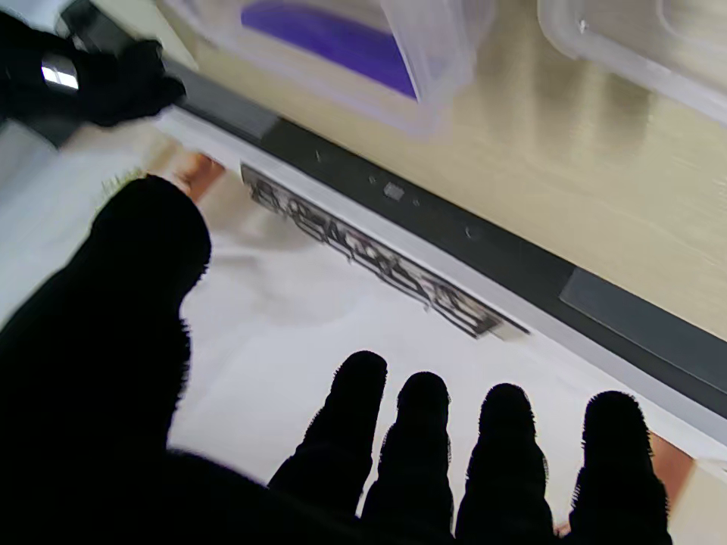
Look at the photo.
Question: How much distance separates the camera from the spot at pixel (x=723, y=509)? Answer in a sentence.
Answer: That's 38.4 centimetres.

Question: Next: depth of the spot at pixel (x=698, y=306) minus depth of the spot at pixel (x=630, y=173). Tell me briefly.
Answer: About 8.1 centimetres further away.

Question: Is the spot at pixel (x=641, y=146) or is the spot at pixel (x=566, y=51) the farther one from the camera? Tell me briefly.
Answer: The spot at pixel (x=641, y=146).

Question: Of the spot at pixel (x=382, y=207) and the spot at pixel (x=335, y=126), which lies nearer to the camera? Answer in a sentence.
Answer: The spot at pixel (x=335, y=126) is in front.

Question: What's the straight distance from the spot at pixel (x=630, y=173) over to the spot at pixel (x=335, y=126)? Tell me briefly.
Answer: Estimated: 29.2 centimetres.

Question: how far the spot at pixel (x=641, y=146) from the spot at pixel (x=723, y=509)
Answer in a sentence.
Answer: It's about 39.2 centimetres.

